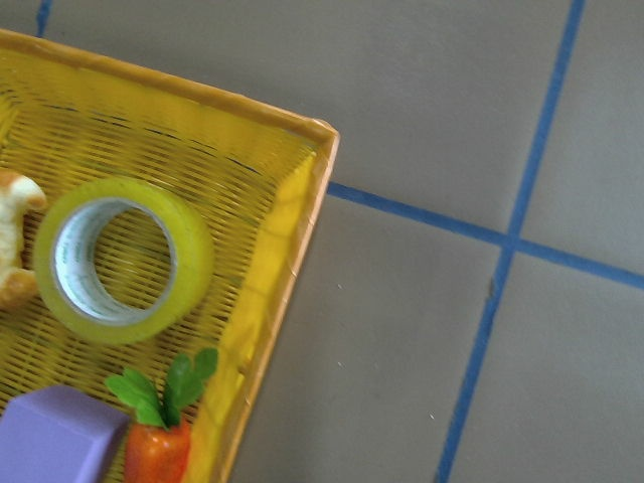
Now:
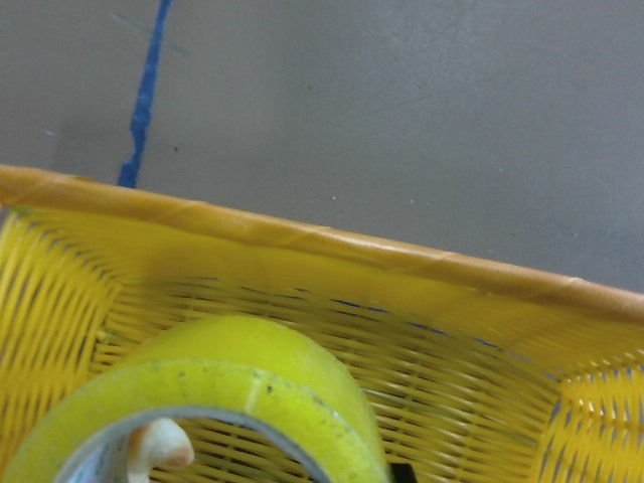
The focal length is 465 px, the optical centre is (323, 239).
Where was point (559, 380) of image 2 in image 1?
[279, 187]
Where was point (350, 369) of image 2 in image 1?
[155, 173]
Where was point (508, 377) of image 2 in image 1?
[248, 184]
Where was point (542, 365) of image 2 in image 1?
[268, 177]
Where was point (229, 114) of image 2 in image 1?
out of view
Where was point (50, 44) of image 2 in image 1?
out of view
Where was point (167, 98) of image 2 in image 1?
out of view
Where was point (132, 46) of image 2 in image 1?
out of view
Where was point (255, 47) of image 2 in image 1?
out of view
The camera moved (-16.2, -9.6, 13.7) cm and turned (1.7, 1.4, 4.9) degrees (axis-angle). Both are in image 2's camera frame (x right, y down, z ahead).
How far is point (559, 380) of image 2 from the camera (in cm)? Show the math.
Same point in image 1: (279, 187)
Lens distortion: small
Corrected for the turn = (279, 187) rotated by (-1.7, -1.4, -4.9) degrees = (264, 205)
Shift in x = 264 - 559 = -295 px
Pixels from centre = 264 - 323 = -59 px
Depth = (focal length · move right - pixels from centre · move ahead) / shift = (465 · (-16.2) - (-59) · 13.7) / (-295) = (-7533 - (-808.3)) / (-295) = -6724.7 / (-295) = 22.8 cm
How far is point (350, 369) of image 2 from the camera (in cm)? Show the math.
Same point in image 1: (155, 173)
Lens distortion: small
Corrected for the turn = (155, 173) rotated by (-1.7, -1.4, -4.9) degrees = (138, 202)
Shift in x = 138 - 350 = -212 px
Pixels from centre = 138 - 323 = -185 px
Depth = (focal length · move right - pixels from centre · move ahead) / shift = (465 · (-16.2) - (-185) · 13.7) / (-212) = (-7533 - (-2534.5)) / (-212) = -4998.5 / (-212) = 23.6 cm
